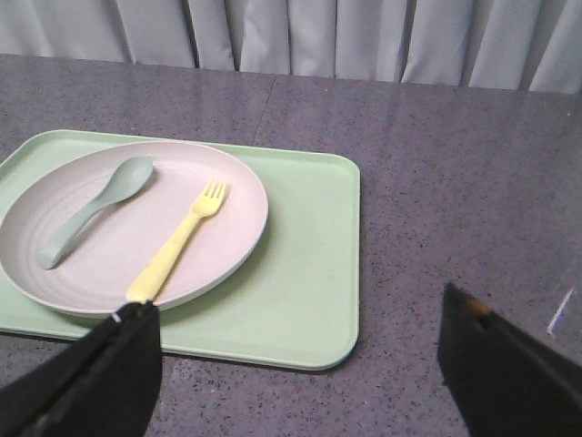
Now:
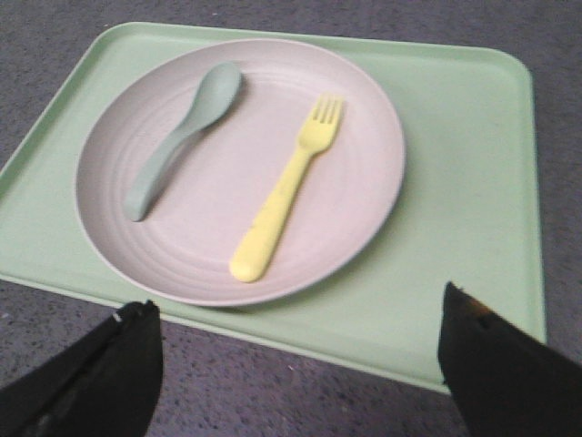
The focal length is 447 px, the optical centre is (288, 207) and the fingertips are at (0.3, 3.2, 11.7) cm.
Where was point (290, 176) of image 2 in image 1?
[182, 231]
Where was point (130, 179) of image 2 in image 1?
[45, 239]
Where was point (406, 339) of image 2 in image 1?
[264, 337]
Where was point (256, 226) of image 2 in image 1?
[151, 264]
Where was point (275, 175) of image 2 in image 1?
[171, 232]
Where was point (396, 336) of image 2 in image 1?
[257, 336]
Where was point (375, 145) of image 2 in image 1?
[249, 211]
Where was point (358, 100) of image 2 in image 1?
[240, 183]
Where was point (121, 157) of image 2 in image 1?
[39, 222]
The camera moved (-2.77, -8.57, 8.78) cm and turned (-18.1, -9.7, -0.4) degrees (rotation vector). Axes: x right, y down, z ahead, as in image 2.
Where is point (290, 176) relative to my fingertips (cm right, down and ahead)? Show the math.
In image 1: (182, 231)
Lens distortion: small
With the camera's turn undone = (182, 231) rotated by (18.1, 9.7, 0.4) degrees = (258, 87)
Disparity in y = 87 - 176 = -89 px
Pixels from centre = 87 - 207 = -120 px
Depth = (focal length × move down - pixels from centre × move ahead) / disparity = (447 × (-8.57) - (-120) × 8.78) / (-89) = (-3830.79 - (-1053.6)) / (-89) = -2777.19 / (-89) = 31.2 cm
Right of the camera = (x - centre x) × depth / focal length = (290 - 288) × 31.2 / 447 = 0.1 cm
Down from the camera = (y - centre y) × depth / focal length = (176 - 207) × 31.2 / 447 = -2.2 cm
From the fingertips = (right, down, depth) - fingertips = (0.1, -2.2, 31.2) - (0.3, 3.2, 11.7) = (-0.2, -5.4, 19.5) cm
If I closed now, would that point be between the fingertips? no
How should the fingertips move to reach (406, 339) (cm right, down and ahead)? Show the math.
In image 1: (264, 337)
Lens distortion: small
With the camera's turn undone = (264, 337) rotated by (18.1, 9.7, 0.4) degrees = (340, 192)
Disparity in y = 192 - 339 = -147 px
Pixels from centre = 192 - 207 = -15 px
Depth = (focal length × move down - pixels from centre × move ahead) / disparity = (447 × (-8.57) - (-15) × 8.78) / (-147) = (-3830.79 - (-131.7)) / (-147) = -3699.09 / (-147) = 25.2 cm
Right of the camera ≈ 6.6 cm
Down from the camera ≈ 7.3 cm
From the fingertips = (right, down, depth) - fingertips = (6.6, 7.3, 25.2) - (0.3, 3.2, 11.7) = (6.3, 4.1, 13.5) cm
If I closed now, would that point be between the fingertips? no
